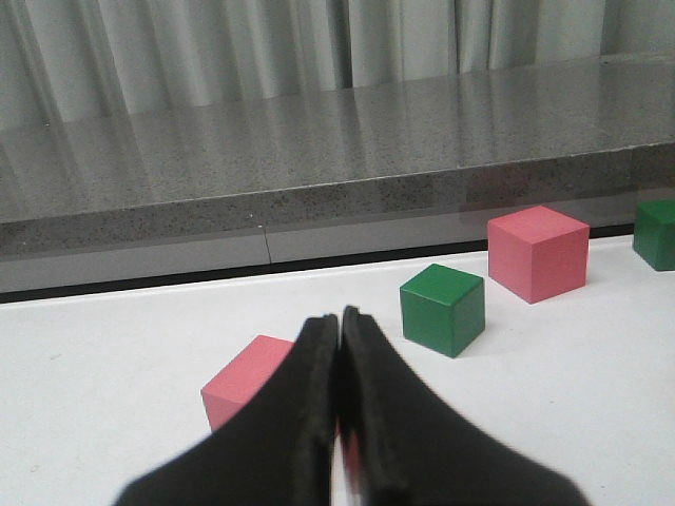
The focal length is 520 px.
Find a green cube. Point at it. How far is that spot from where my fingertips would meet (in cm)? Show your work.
Where the fingertips would meet: pixel (336, 379), depth ~ 11.6 cm
Green cube: pixel (444, 297), depth ~ 39.0 cm
Forward = object depth - fingertip depth = 39.0 - 11.6 = 27.4 cm
Right of the fingertips ~ 8.0 cm
Down from the fingertips ~ 1.6 cm
Straight-line distance = sqrt(forward**2 + right**2 + down**2) = sqrt(27.4**2 + 8.0**2 + 1.6**2) = 28.6 cm
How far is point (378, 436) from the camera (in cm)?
6.6
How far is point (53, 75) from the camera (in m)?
1.037
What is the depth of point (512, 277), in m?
0.464
